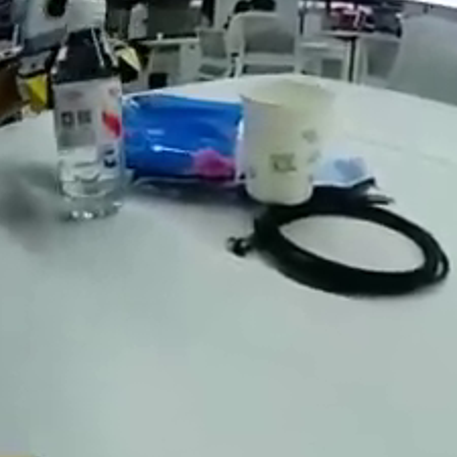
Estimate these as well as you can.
The depth of the bottle is 28 centimetres.
The true width of the white paper cup at pixel column 285, row 110 is 6 centimetres.
From the viewpoint of this photo, the white paper cup at pixel column 285, row 110 is 28 centimetres away.
